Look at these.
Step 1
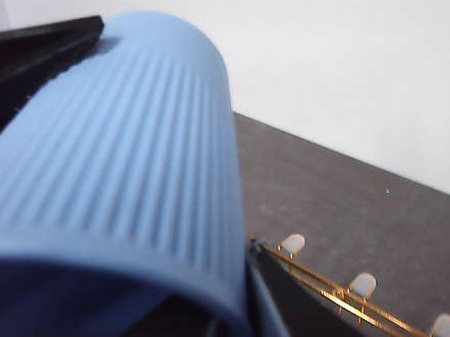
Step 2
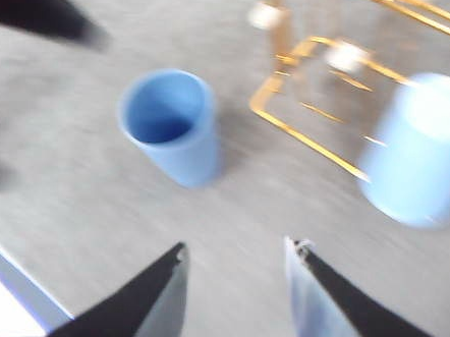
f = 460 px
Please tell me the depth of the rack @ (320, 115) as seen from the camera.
Close to 49.9 cm.
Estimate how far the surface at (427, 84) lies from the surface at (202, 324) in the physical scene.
Best guess: 28.0 cm.
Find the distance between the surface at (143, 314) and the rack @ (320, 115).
Somewhere around 43.7 cm.
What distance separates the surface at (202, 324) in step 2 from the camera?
I'd say 42.2 cm.
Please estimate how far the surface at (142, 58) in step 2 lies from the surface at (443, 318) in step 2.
About 43.6 cm.
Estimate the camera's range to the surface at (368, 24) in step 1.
The surface at (368, 24) in step 1 sits about 69.7 cm away.
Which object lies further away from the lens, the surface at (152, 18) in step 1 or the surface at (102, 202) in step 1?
The surface at (152, 18) in step 1, by depth.
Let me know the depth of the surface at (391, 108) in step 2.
About 48.9 cm.
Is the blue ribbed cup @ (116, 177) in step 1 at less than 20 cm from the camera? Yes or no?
Yes.
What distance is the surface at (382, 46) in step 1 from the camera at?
70.0 cm from the camera.
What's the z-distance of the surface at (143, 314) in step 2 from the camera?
8.9 cm.
